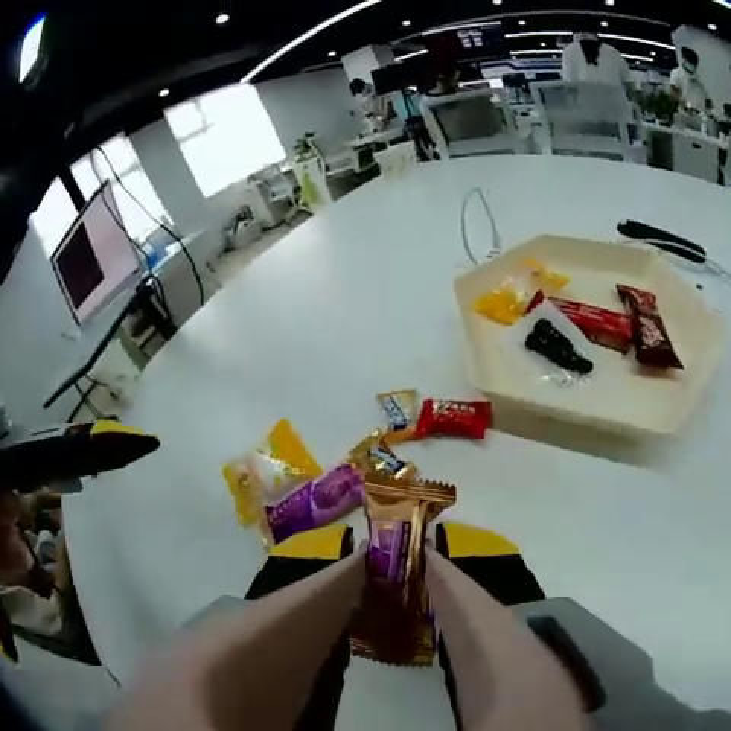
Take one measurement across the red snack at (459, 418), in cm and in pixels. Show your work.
True size: about 4.4 cm
Edges: (419, 418), (491, 418)
Size in pixels = 491 - 419 = 72 px
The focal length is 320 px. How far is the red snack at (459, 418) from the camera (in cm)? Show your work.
Distance = focal length * true size / size in pixels = 320 * 4.4 / 72 = 19.6 cm
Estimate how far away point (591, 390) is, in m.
0.174
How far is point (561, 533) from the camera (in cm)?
13.3
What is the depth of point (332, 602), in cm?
6.9
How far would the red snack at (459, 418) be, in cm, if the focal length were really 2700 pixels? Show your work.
Distance = focal length * true size / size in pixels = 2700 * 4.4 / 72 = 165.0 cm
